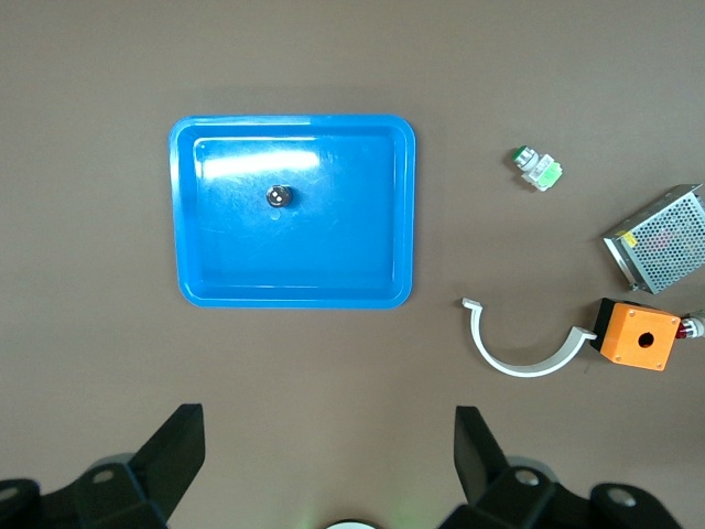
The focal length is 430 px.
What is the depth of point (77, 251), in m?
0.627
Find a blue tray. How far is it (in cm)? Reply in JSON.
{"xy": [331, 265], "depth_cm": 62.1}
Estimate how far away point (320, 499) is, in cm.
69.3
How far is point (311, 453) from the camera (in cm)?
67.8
